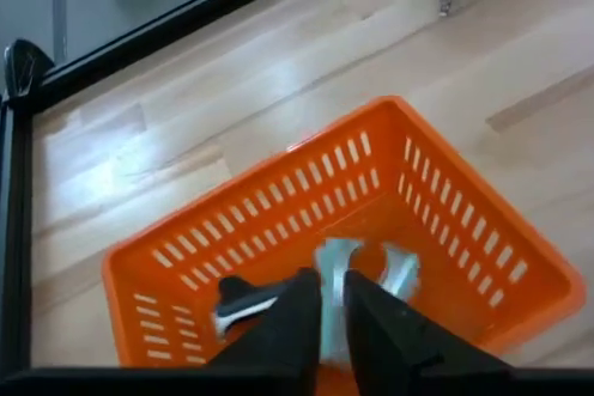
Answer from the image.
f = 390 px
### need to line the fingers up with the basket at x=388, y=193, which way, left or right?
right

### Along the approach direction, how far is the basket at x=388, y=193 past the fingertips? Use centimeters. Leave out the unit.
12.6

